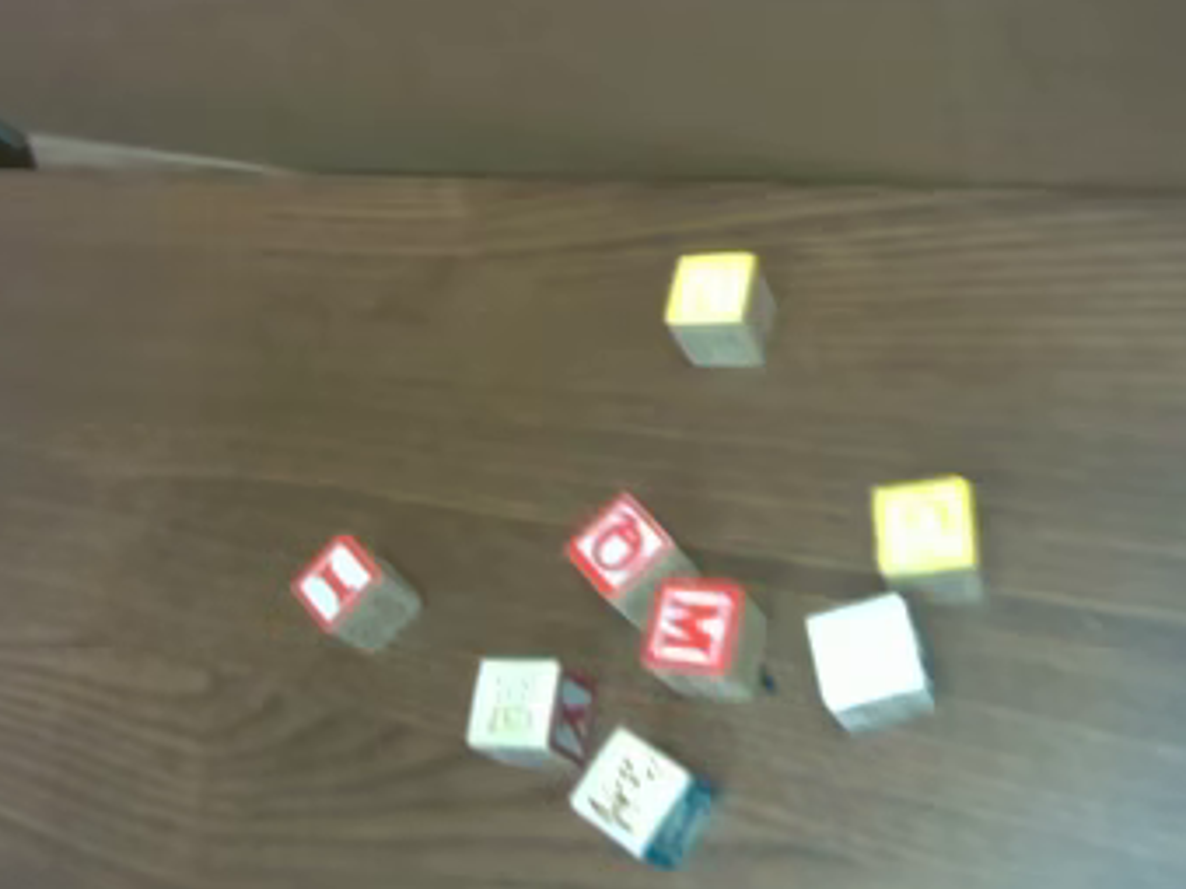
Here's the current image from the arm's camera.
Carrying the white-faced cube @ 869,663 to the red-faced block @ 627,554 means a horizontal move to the left in the frame.
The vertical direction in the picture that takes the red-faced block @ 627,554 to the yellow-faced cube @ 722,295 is up.
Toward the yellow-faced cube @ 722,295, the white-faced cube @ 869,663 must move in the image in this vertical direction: up.
